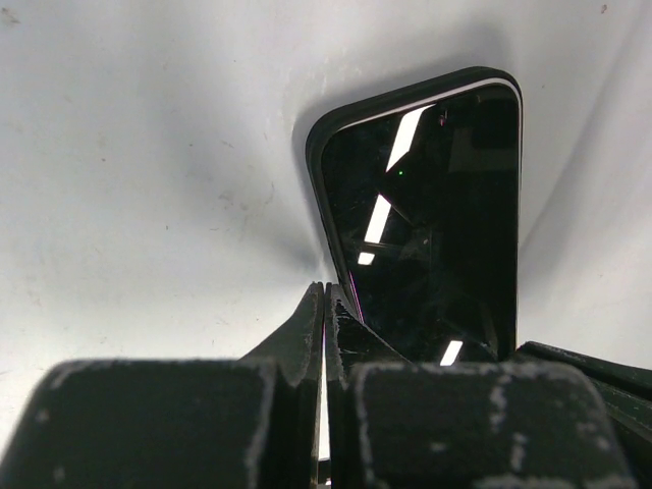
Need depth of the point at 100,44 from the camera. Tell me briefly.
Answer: Approximately 0.10 meters.
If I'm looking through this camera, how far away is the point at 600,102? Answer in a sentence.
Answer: I'd say 0.16 meters.
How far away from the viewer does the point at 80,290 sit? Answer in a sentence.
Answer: The point at 80,290 sits about 0.13 meters away.
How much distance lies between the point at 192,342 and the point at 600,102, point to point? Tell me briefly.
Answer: roughly 0.19 meters
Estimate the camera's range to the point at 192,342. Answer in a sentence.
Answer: The point at 192,342 sits about 0.15 meters away.
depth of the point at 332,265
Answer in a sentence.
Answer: It's about 0.15 meters away.
